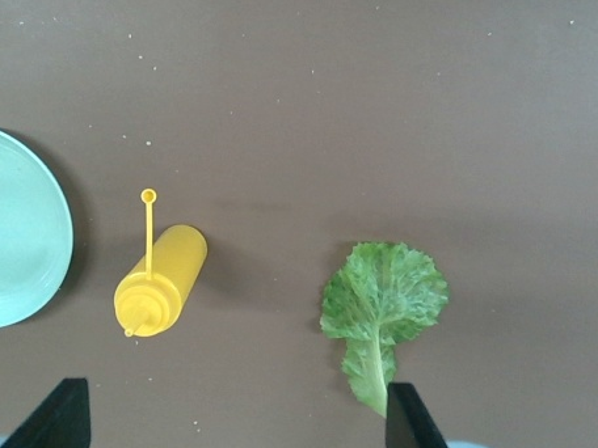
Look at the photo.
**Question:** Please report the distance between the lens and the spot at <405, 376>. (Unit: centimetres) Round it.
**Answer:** 53 cm

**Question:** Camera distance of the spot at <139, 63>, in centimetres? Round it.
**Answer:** 45 cm

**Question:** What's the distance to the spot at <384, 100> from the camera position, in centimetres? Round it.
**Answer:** 46 cm

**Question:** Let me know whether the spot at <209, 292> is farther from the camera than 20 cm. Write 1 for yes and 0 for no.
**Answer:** 1

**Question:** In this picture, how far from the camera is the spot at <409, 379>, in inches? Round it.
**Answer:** 21 in

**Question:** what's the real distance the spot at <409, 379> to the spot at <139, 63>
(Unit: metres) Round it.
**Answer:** 0.41 m

